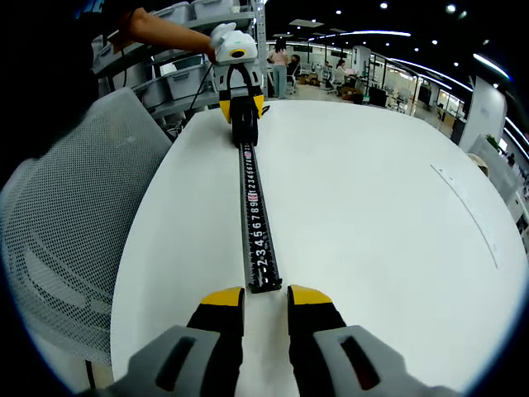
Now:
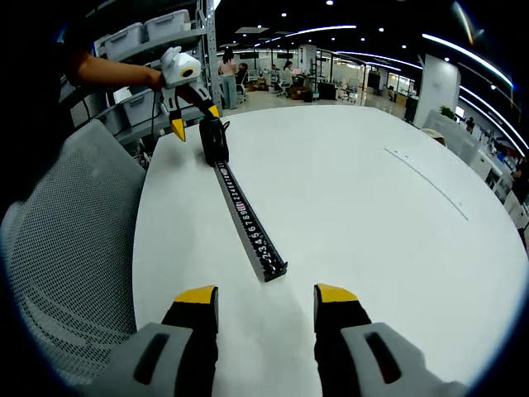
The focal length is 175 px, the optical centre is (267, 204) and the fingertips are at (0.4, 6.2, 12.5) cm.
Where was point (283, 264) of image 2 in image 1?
[277, 279]
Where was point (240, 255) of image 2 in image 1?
[235, 254]
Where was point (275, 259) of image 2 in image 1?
[271, 269]
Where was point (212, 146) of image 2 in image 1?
[239, 125]
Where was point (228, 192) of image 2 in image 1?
[244, 178]
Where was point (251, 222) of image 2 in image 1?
[259, 217]
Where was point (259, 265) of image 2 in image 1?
[250, 272]
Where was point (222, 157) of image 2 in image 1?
[250, 139]
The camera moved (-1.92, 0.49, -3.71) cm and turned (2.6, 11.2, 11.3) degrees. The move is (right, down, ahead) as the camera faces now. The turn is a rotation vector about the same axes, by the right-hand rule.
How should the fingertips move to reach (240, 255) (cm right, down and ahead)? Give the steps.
In image 1: (235, 254)
Lens distortion: small
Without the rotation = (235, 254) rotated by (-2.6, -11.2, -11.3) degrees = (210, 275)
Disparity in x = 210 − 240 = -30 px
Pixels from centre = 210 − 267 = -57 px
Depth = (focal length × move right − pixels from centre × move ahead) / disparity = (175 × (-1.92) − (-57) × (-3.71)) / (-30) = (-336 − 211.47) / (-30) = -547.47 / (-30) = 18.2 cm
Right of the camera ≈ -2.9 cm
Down from the camera ≈ 5.6 cm
Offset = (right, down, depth) − fingertips = (-2.9, 5.6, 18.2) − (0.4, 6.2, 12.5) = (-3.3, -0.6, 5.7) cm
Between the fingers? no
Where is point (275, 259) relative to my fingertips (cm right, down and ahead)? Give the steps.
In image 1: (271, 269)
Lens distortion: small
Without the rotation = (271, 269) rotated by (-2.6, -11.2, -11.3) degrees = (250, 280)
Disparity in x = 250 − 275 = -25 px
Pixels from centre = 250 − 267 = -17 px
Depth = (focal length × move right − pixels from centre × move ahead) / disparity = (175 × (-1.92) − (-17) × (-3.71)) / (-25) = (-336 − 63.07) / (-25) = -399.07 / (-25) = 16.0 cm
Right of the camera ≈ 0.8 cm
Down from the camera ≈ 5.2 cm
Offset = (right, down, depth) − fingertips = (0.8, 5.2, 16.0) − (0.4, 6.2, 12.5) = (0.4, -1.0, 3.5) cm
Between the fingers? no
